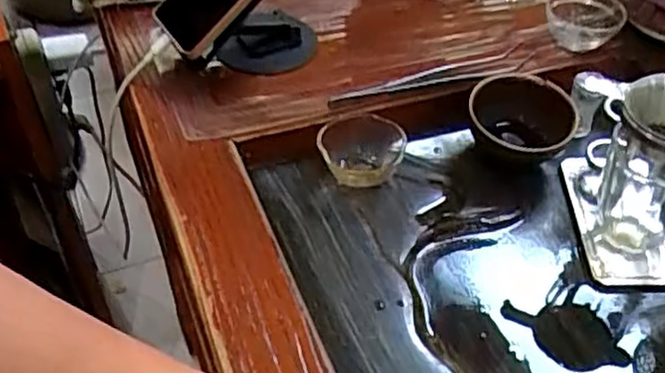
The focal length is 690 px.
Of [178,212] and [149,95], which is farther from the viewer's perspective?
[149,95]

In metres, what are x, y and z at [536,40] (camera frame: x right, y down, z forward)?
(0.192, -0.135, 0.654)

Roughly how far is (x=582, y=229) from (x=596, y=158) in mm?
65

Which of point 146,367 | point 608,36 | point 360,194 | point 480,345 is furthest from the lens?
point 608,36

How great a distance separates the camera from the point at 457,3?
28.38 inches

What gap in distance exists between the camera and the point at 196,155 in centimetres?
54.1

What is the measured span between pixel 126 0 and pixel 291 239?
0.32 meters

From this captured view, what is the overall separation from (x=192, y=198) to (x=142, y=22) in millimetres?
246

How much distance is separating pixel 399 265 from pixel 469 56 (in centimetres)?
22.4

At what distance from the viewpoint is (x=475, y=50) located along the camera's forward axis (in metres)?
0.64

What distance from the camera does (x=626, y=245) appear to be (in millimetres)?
532

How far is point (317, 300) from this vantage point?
48.0 centimetres

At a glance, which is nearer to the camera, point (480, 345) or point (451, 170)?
point (480, 345)

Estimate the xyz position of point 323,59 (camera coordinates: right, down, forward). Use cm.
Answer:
(-0.7, -11.2, 63.0)

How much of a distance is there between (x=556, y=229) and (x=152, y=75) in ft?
1.17

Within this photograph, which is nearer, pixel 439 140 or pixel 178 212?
pixel 178 212

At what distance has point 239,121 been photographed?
0.59m

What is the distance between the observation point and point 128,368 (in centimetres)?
32.2

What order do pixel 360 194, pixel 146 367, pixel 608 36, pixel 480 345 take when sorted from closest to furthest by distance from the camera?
pixel 146 367
pixel 480 345
pixel 360 194
pixel 608 36

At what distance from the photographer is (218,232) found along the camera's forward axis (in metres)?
0.49

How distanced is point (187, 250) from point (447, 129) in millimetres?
266

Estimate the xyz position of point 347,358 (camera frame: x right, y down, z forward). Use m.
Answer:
(0.010, 0.113, 0.446)

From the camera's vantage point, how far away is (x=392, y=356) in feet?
1.49
